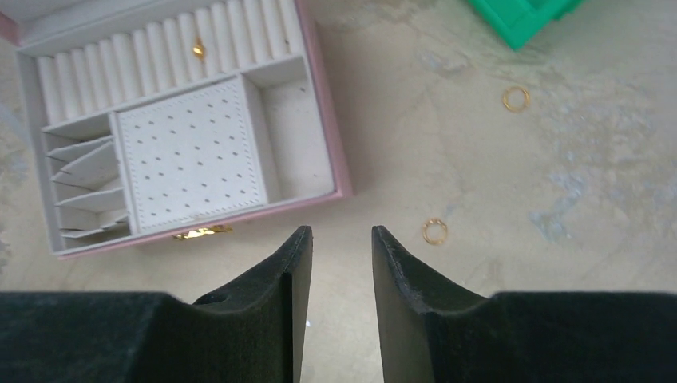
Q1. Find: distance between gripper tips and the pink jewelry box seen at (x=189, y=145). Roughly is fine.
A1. I'd put it at 16 cm.

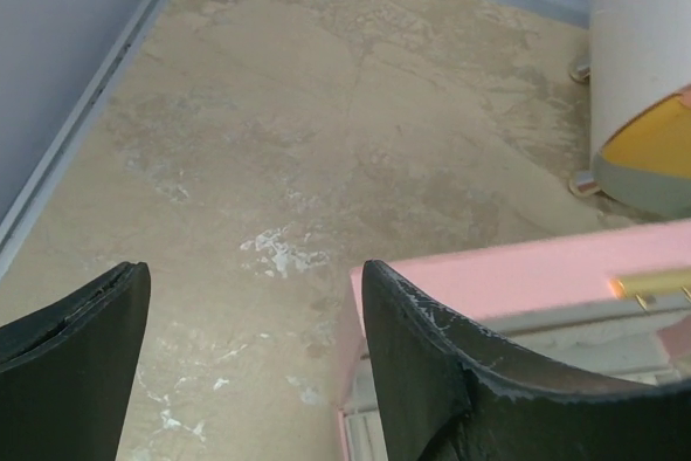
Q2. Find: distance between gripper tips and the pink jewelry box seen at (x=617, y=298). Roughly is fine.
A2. I'd put it at 14 cm.

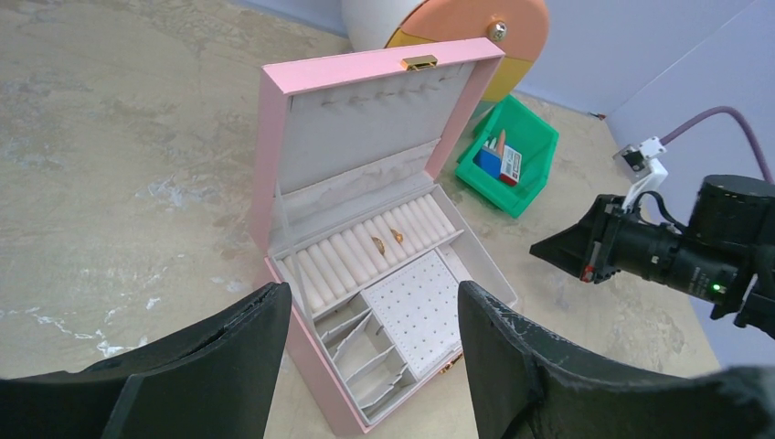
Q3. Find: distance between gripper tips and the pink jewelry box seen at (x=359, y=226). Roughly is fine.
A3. I'd put it at 27 cm.

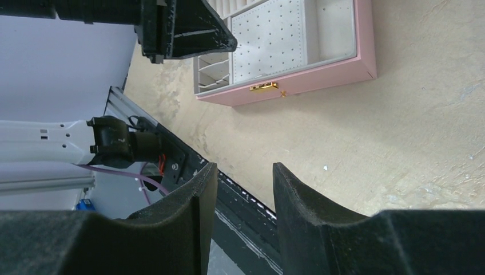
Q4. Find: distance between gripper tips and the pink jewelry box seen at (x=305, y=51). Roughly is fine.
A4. I'd put it at 17 cm.

